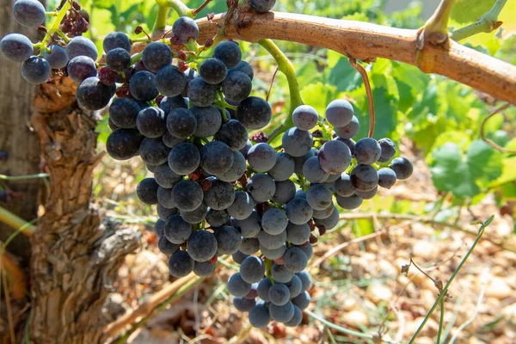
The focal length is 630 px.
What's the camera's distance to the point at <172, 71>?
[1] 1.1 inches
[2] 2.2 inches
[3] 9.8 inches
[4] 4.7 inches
3
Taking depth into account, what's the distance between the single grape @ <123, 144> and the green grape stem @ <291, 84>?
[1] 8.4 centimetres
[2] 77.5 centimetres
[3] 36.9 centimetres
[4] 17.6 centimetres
1
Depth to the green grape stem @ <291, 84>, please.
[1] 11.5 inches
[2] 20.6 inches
1
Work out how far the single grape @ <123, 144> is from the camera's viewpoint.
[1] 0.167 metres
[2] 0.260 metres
2
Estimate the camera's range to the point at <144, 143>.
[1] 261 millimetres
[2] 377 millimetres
1
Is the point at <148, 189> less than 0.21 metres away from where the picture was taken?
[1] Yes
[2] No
2
